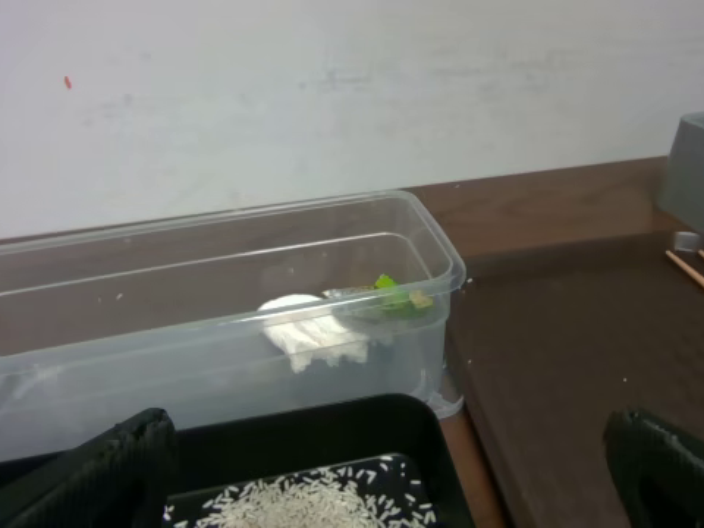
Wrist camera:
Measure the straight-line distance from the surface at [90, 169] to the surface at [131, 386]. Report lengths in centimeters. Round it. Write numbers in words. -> thirty-nine centimetres
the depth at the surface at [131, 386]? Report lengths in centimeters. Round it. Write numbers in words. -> twenty-six centimetres
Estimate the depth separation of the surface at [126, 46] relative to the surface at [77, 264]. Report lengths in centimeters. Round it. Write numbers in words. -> sixteen centimetres
